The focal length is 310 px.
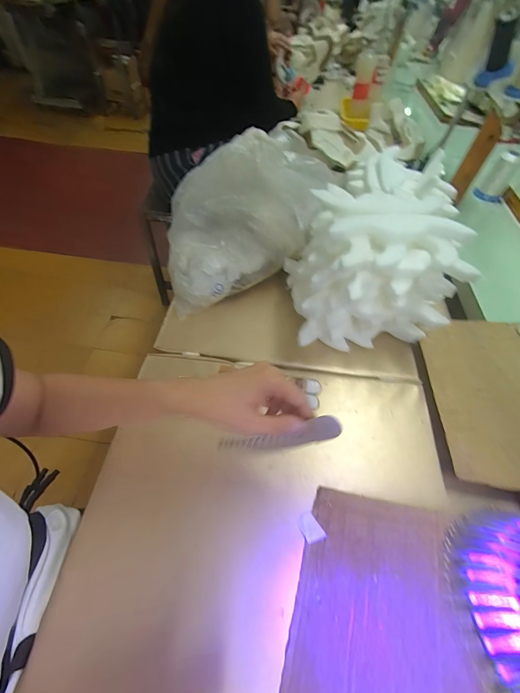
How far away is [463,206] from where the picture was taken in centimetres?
78.1

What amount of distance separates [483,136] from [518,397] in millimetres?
553

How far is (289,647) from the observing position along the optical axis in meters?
0.30

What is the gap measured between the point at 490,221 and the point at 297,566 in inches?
35.65

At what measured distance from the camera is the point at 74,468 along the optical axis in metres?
1.07

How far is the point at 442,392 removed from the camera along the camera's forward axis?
0.46 meters

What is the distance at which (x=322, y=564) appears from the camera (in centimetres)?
33.2

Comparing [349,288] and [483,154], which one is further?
[483,154]

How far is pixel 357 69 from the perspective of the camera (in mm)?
1141

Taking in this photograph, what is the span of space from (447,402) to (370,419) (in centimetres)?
11.5

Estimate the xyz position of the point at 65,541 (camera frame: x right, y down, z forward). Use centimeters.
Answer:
(-22.9, 23.1, 36.4)

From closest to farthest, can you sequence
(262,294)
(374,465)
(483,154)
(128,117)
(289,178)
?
(374,465) < (289,178) < (262,294) < (483,154) < (128,117)

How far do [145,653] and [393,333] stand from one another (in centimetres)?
51.1

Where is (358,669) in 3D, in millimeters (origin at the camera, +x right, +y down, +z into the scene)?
(88, 289, 275)

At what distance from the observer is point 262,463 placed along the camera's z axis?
40.0cm

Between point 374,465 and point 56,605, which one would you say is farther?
point 374,465

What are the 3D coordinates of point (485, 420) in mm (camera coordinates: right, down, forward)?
(312, 103, 426)

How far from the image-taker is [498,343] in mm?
506

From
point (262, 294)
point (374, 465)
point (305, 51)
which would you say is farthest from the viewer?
point (305, 51)

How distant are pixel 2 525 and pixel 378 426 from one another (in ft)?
1.37

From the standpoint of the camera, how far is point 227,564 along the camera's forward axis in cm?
33.8

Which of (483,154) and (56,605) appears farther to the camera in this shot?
(483,154)

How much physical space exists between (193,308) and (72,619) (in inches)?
16.66
